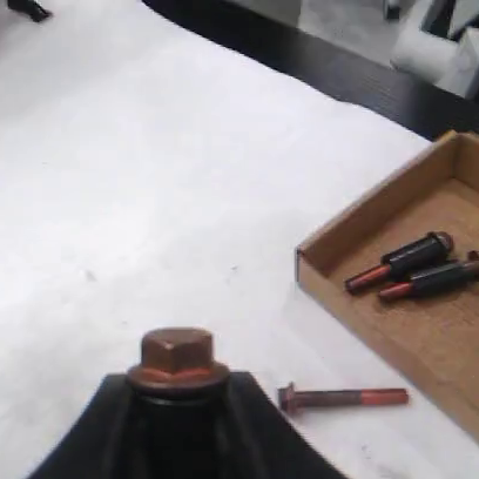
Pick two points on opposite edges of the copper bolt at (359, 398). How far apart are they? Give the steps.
Actual size ≈ 7.4 cm
Endpoints: (278, 398), (407, 398)
Size in pixels = 407 − 278 = 129 px
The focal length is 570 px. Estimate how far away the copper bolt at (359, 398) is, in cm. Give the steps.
Depth = focal length × actual size / size in pixels = 570 × 7.4 / 129 = 32.7 cm
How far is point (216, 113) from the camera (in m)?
0.51
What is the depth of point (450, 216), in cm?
41.1
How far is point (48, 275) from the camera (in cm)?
43.4
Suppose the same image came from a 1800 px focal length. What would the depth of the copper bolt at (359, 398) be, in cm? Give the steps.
Depth = focal length × actual size / size in pixels = 1800 × 7.4 / 129 = 103.3 cm
